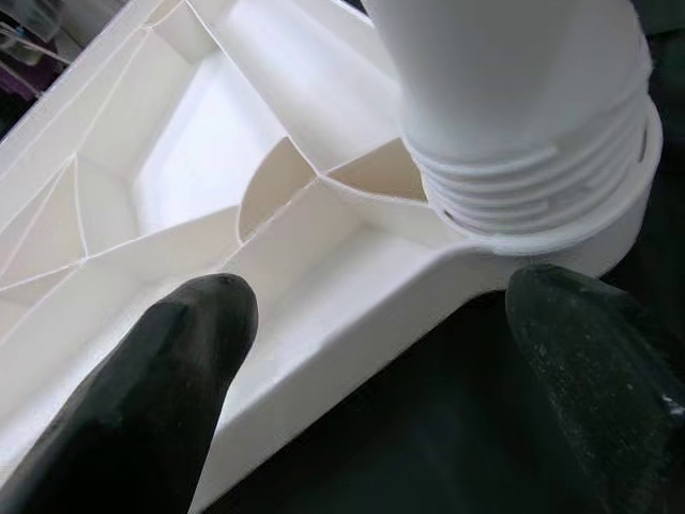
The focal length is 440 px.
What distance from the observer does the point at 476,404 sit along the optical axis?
0.137 m

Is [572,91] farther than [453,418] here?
No

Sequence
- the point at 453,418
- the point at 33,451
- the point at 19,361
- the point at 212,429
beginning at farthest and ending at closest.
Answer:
1. the point at 19,361
2. the point at 453,418
3. the point at 212,429
4. the point at 33,451

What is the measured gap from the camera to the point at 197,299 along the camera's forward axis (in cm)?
7.7

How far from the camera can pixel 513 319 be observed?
93 mm

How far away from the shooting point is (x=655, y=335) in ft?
0.208

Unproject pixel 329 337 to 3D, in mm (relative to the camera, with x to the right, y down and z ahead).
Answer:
(-6, 24, 126)

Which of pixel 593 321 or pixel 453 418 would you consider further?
pixel 453 418

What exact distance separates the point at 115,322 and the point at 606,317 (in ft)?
0.691

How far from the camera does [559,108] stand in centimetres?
7.9

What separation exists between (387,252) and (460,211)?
55 mm

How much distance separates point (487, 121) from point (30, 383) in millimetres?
235

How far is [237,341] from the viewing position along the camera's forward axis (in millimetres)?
91

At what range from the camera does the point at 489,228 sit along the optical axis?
0.103 m

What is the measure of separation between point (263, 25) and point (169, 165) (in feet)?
0.323

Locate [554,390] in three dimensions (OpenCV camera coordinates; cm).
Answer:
(3.7, 2.5, 8.0)

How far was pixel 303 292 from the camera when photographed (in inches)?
6.65

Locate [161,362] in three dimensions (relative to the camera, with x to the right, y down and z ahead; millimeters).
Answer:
(-27, 15, 62)

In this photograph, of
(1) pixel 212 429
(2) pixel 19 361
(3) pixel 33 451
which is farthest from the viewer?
(2) pixel 19 361

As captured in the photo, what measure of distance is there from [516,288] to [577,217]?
0.87 inches

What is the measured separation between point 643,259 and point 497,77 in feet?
0.269

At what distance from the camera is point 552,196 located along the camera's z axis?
90 mm

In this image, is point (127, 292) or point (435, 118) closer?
point (435, 118)
